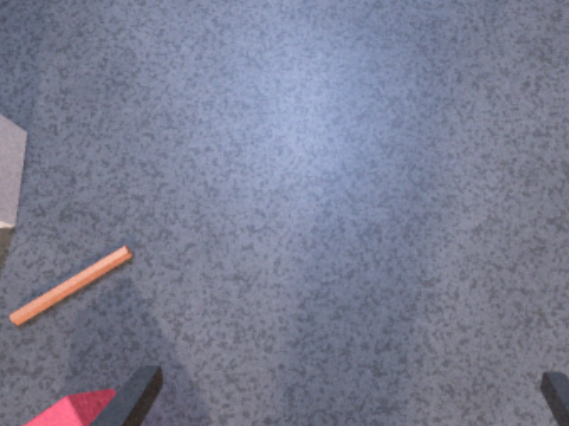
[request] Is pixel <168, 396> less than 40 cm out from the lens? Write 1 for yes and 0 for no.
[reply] 1
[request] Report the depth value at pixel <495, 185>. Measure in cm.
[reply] 27.8 cm
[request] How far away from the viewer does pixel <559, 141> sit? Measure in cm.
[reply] 27.9 cm
